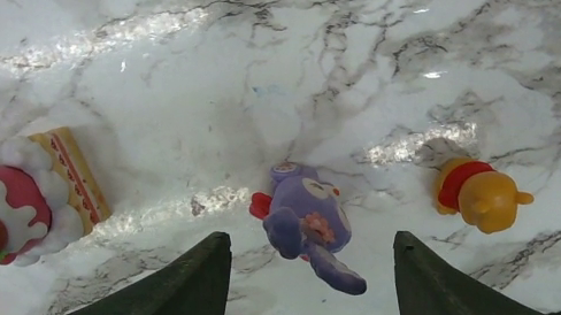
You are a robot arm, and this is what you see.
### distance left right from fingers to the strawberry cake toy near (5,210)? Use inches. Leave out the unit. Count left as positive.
4.3

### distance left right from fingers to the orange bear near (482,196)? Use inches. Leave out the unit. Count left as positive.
-2.7

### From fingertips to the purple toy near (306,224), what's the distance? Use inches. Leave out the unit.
0.5

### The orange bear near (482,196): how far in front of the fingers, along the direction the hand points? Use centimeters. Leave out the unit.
3.4

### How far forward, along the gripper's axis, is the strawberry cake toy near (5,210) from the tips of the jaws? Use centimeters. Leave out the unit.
1.6

